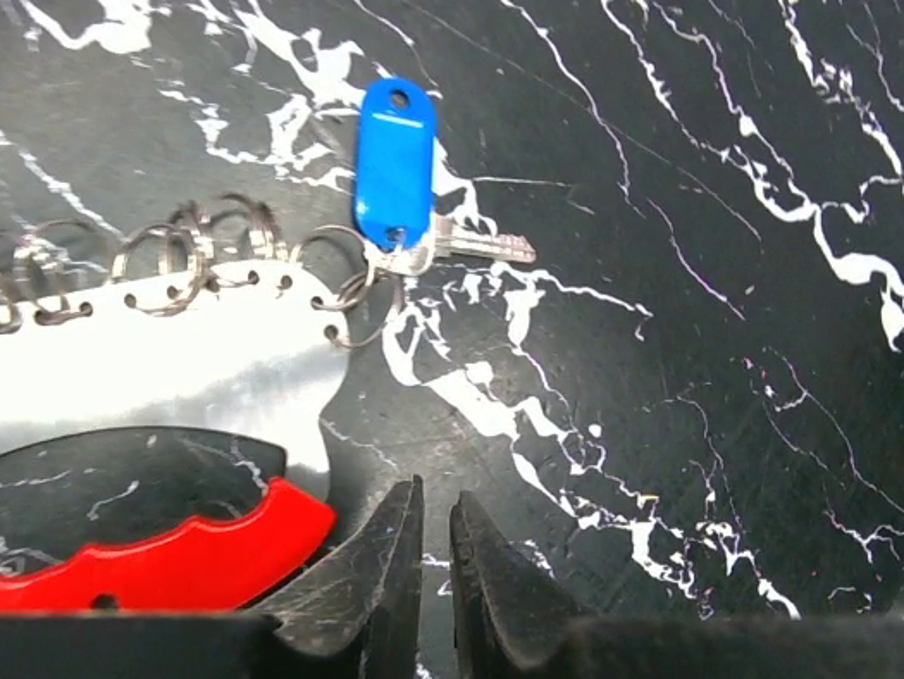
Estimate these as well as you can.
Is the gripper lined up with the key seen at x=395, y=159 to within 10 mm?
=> No
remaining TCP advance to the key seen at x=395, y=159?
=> 93 mm
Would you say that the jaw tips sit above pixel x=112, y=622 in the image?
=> Yes
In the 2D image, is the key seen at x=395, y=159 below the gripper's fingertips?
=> No
